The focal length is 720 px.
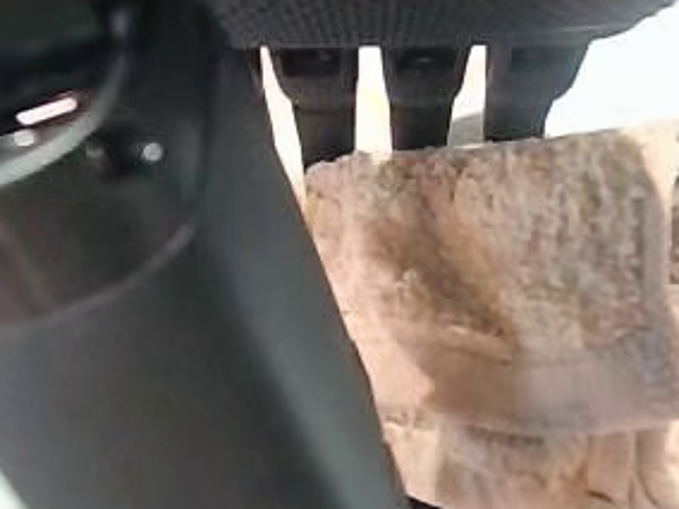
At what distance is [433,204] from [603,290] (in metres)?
0.031

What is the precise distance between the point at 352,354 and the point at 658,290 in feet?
0.189

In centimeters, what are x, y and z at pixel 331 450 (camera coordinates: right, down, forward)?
(-0.1, 1.8, 6.6)

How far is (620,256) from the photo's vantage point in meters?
0.107

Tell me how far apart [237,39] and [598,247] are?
0.208 ft

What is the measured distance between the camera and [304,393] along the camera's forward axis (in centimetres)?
6.3

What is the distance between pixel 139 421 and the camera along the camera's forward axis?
0.058m

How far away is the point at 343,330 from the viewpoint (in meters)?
0.072

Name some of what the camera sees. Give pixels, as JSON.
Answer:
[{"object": "crumpled brown cloth", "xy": [553, 292]}]

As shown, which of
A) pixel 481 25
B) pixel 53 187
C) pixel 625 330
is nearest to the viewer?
pixel 53 187

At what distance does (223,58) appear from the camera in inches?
2.25

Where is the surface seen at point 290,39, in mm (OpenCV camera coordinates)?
(-5, -23, 76)

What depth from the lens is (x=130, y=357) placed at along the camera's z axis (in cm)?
5.5

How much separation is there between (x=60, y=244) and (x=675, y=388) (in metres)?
0.094

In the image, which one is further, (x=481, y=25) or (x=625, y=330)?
(x=625, y=330)

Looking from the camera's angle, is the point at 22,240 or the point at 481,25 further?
the point at 481,25

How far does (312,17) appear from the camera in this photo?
6.9 cm

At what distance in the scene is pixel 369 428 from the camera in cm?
7.3
